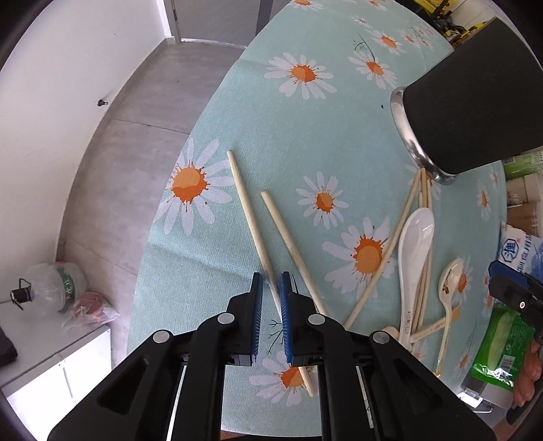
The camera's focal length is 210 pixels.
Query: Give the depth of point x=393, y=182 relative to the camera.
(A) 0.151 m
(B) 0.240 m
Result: (A)
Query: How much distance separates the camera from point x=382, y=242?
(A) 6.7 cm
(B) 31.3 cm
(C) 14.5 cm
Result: (C)
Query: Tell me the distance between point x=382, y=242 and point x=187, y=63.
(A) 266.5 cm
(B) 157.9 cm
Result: (B)
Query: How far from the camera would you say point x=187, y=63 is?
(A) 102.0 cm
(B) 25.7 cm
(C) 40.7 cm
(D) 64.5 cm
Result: (A)
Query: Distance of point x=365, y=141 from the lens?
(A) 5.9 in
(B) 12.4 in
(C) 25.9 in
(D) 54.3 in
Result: (A)
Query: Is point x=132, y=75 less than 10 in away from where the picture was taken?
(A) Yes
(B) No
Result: (B)
